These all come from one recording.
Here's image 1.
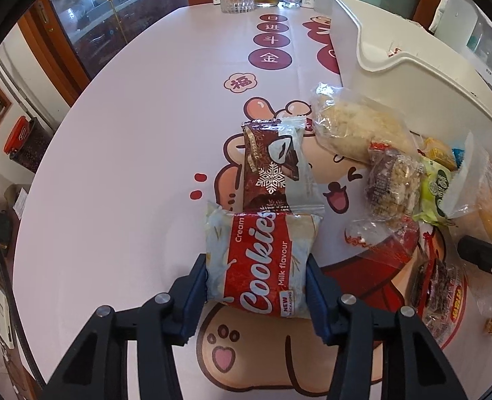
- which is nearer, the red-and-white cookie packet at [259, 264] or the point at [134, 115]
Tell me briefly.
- It's the red-and-white cookie packet at [259, 264].
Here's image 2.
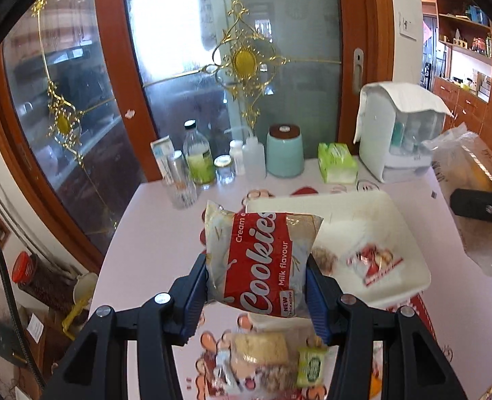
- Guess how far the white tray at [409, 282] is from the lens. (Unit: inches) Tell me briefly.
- Around 11.1 inches.
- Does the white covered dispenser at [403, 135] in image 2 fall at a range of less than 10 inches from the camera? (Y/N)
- N
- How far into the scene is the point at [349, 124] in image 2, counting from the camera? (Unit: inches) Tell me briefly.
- Around 23.8 inches.
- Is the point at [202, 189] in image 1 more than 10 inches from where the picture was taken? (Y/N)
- N
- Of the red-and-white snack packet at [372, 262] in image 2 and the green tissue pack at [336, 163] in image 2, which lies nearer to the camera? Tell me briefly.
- Going with the red-and-white snack packet.
